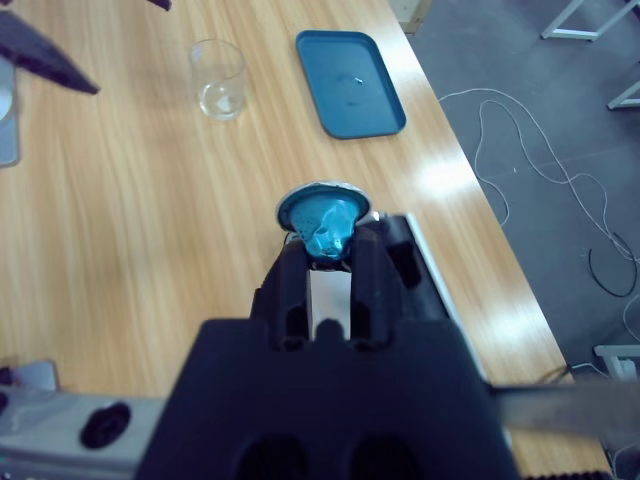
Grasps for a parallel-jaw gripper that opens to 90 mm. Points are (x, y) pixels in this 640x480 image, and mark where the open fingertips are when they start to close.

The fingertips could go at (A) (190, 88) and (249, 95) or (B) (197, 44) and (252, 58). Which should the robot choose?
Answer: A

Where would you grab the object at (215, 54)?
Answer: [[188, 75], [249, 81]]

